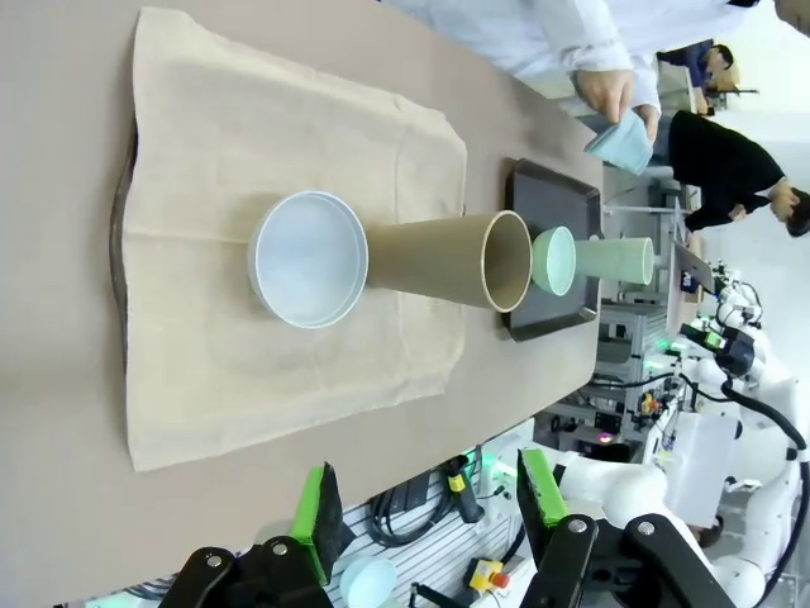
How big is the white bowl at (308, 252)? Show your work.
Actual size ≈ 12.1 cm
Edges: (308, 191), (308, 328)
Size in pixels = 328 - 191 = 137 px
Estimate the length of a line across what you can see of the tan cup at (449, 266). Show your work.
Actual size ≈ 7.1 cm
Edges: (448, 220), (451, 301)
Size in pixels = √((451 - 448)² + (301 - 220)²) = 81 px
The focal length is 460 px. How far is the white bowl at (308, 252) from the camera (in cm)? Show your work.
Distance = focal length · actual size / size in pixels = 460 · 12.1 / 137 = 40.6 cm
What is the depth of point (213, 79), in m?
0.33
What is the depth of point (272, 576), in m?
0.09
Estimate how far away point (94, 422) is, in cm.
30.1
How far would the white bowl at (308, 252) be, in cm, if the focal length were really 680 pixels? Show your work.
Distance = focal length · actual size / size in pixels = 680 · 12.1 / 137 = 60.1 cm
